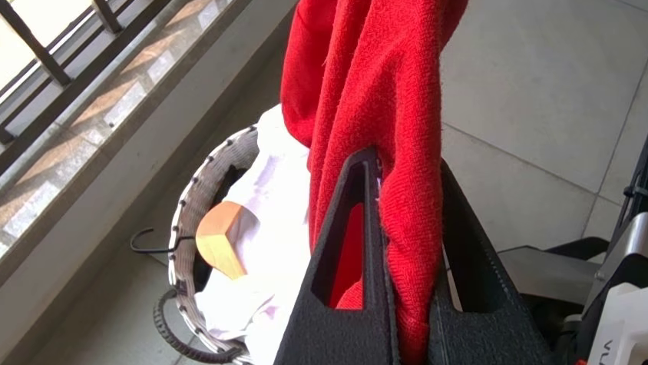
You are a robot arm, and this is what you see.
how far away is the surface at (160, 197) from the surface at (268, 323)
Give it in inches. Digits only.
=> 22.5
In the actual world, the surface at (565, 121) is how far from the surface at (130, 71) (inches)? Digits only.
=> 38.2
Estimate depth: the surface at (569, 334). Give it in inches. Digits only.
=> 22.6
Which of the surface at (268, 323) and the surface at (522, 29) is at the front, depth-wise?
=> surface at (268, 323)
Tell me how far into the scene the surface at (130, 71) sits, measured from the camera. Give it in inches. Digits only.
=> 37.1
